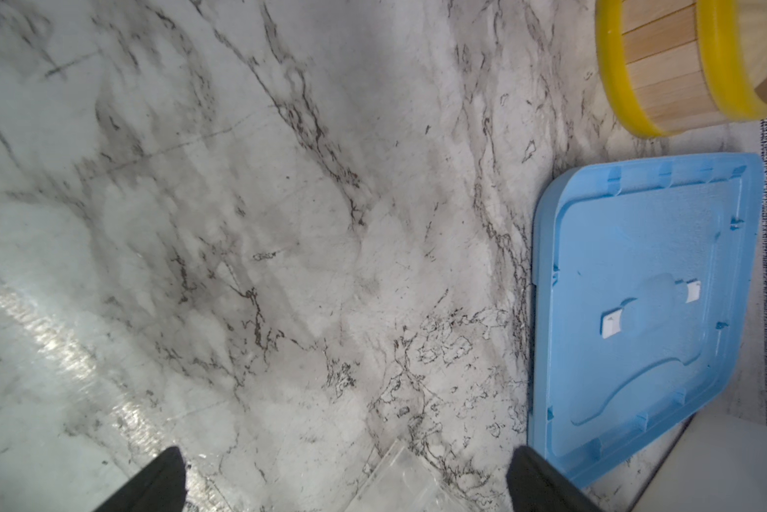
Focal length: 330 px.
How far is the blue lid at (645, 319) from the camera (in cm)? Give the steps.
Physical span ≈ 25.0 cm
Edge pixels: (642, 448), (650, 158)
Apparent span = √((650 - 642)² + (448 - 158)²) = 290 px
Depth = focal length × physical span / apparent span = 330 × 25.0 / 290 = 28.4 cm
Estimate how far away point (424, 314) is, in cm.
20.3
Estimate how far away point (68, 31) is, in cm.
11.8
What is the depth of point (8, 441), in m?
0.13
